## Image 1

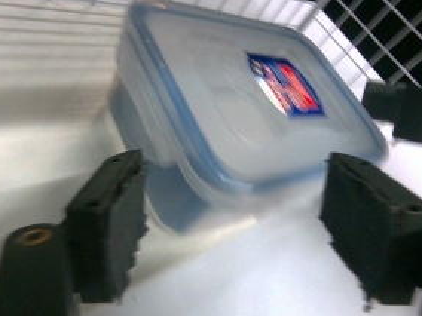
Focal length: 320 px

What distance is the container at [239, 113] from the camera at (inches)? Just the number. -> 4.6
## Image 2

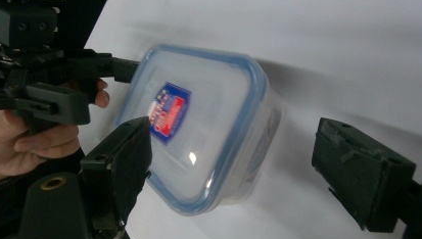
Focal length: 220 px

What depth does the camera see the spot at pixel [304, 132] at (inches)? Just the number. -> 5.4
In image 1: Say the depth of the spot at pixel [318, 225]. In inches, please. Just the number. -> 8.2
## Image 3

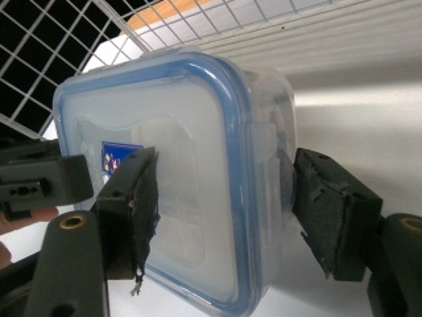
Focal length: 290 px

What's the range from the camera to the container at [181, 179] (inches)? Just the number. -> 3.4
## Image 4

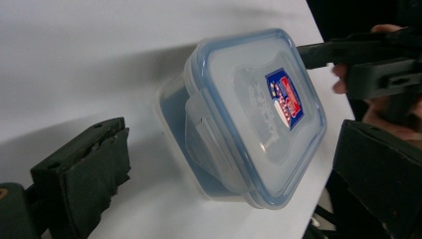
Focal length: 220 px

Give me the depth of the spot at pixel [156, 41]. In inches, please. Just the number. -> 5.7
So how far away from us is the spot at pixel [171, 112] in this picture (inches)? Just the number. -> 4.9
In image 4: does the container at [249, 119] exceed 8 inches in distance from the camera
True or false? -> False.
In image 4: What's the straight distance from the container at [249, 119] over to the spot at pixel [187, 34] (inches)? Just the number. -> 3.9
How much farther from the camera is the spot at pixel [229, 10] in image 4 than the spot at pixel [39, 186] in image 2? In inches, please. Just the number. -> 6.4
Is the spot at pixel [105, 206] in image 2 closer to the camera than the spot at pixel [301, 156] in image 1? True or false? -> True.
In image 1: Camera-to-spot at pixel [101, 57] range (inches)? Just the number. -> 6.7
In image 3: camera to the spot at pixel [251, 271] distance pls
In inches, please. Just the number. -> 3.0
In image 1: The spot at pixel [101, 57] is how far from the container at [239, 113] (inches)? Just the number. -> 3.7
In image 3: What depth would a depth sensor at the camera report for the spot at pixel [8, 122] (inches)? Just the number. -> 9.5
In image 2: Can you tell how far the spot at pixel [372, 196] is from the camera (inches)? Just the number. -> 2.6
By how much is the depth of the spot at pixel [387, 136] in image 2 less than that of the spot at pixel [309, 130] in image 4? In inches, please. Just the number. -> 1.7
